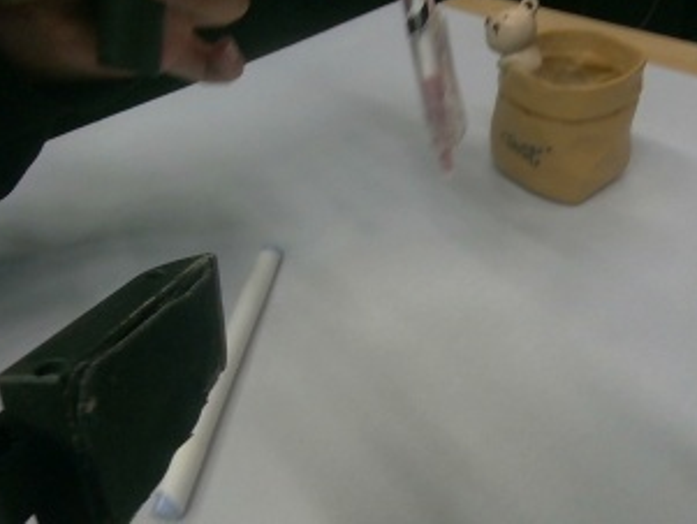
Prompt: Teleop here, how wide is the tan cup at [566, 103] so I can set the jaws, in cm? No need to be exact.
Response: 8 cm

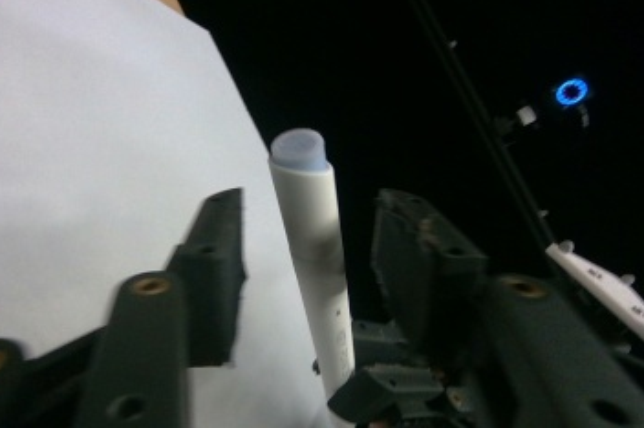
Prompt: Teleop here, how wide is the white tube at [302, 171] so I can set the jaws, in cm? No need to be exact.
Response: 1 cm

